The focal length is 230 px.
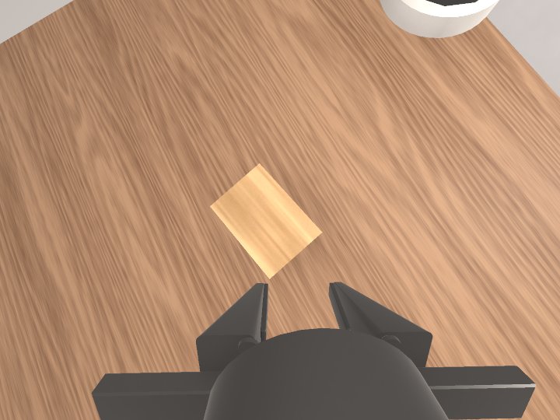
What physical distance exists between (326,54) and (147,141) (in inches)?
6.47

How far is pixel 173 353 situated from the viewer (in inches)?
6.58

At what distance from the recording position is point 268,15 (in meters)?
0.20

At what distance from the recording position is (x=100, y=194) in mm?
191

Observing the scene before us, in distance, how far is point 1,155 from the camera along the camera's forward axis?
20.6 centimetres

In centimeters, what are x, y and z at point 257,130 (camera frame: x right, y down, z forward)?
(-1.8, -6.4, 18.6)

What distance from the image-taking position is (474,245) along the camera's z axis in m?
0.16

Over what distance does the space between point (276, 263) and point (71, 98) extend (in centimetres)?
23.7

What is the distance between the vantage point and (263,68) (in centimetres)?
19.3

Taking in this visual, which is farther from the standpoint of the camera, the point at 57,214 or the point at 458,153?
the point at 57,214

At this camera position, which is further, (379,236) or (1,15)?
(1,15)

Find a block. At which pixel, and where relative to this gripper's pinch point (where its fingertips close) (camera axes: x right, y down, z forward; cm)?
[265,220], offset (-1.7, -3.1, 3.2)

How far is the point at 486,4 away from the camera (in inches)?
6.42

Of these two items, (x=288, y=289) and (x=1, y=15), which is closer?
(x=288, y=289)

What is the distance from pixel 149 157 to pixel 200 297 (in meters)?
0.12

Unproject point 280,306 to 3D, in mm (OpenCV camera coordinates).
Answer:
(0, 68, 165)

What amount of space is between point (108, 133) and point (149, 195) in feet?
0.23

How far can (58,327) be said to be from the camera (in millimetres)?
178
